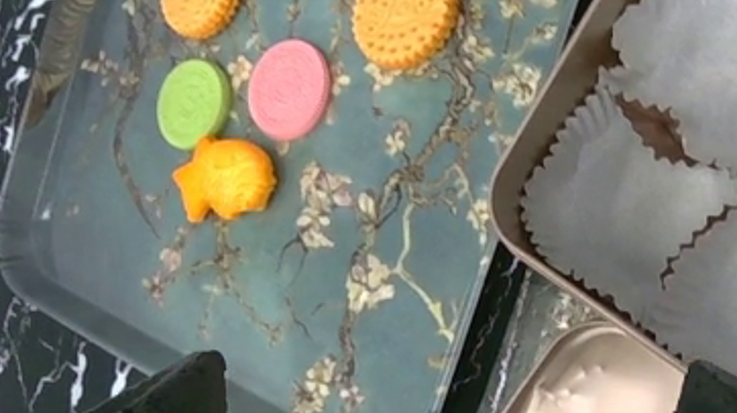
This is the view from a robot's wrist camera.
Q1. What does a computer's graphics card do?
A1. It processes and renders the images shown on a display.

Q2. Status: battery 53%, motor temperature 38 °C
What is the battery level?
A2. The battery level is 53%.

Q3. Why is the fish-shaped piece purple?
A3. The fish-shaped piece is orange, not purple.

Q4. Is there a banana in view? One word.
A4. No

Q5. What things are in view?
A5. Floral tray, colorful molded pieces, paper liners, metal pans, marbled surface

